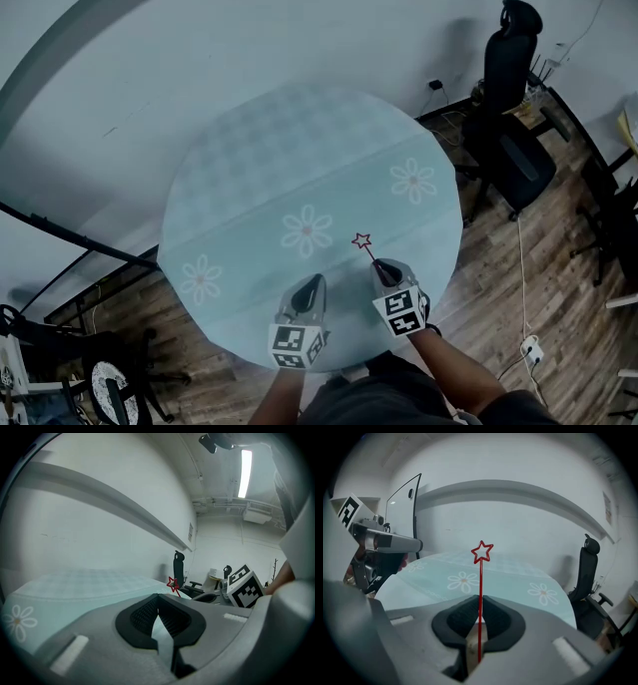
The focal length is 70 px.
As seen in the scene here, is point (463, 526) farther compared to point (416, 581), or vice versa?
point (463, 526)

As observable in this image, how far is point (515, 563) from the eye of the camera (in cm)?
58.3

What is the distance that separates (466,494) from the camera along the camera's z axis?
0.69 metres

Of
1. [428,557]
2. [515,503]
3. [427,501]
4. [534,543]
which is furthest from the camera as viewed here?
[427,501]

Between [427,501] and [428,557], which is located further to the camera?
[427,501]

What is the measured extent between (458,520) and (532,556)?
973mm

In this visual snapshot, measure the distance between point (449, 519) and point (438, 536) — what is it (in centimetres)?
30.0

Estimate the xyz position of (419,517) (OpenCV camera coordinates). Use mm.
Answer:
(-989, -664, 904)

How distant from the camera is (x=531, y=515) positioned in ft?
2.10

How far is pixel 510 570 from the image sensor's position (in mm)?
471

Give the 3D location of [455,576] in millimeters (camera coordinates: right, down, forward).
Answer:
(-129, 90, 360)

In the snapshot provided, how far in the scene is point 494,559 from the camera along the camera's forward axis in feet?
2.08

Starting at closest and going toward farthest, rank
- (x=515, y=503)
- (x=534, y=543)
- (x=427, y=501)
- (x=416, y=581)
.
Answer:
(x=416, y=581), (x=515, y=503), (x=534, y=543), (x=427, y=501)

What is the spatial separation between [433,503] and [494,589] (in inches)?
48.89

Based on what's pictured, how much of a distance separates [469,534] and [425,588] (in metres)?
0.72

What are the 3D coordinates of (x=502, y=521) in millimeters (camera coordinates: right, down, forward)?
(225, -392, 729)

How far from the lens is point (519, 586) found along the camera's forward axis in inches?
12.48

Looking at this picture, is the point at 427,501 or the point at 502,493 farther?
the point at 427,501

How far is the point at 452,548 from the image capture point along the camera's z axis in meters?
0.95

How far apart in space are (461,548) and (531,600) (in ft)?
2.89

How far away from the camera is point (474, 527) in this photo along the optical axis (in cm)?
80.9

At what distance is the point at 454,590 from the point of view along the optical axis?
27.0cm

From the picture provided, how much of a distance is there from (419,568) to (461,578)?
0.978ft
